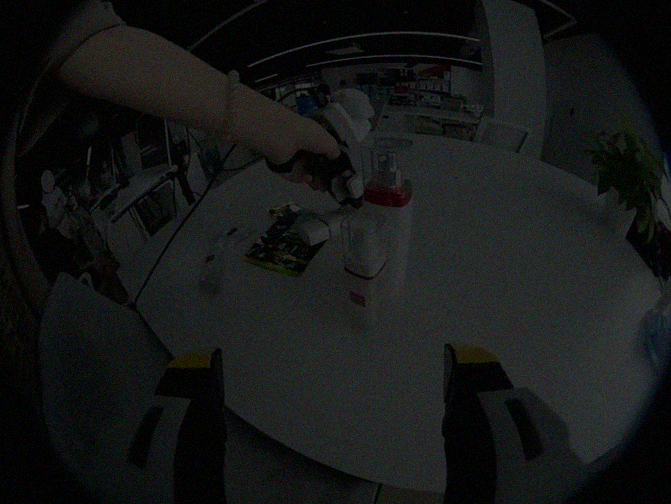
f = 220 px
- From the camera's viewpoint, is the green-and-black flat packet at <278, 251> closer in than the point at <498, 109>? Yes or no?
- Yes
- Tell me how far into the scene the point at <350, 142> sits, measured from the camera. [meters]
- Approx. 0.253 m
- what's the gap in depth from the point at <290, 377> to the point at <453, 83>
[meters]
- Approx. 3.280 m
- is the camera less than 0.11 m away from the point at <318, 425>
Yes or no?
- No
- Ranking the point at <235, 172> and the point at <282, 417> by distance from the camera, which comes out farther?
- The point at <235, 172>
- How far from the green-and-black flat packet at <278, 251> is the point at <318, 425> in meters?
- Approx. 0.248 m
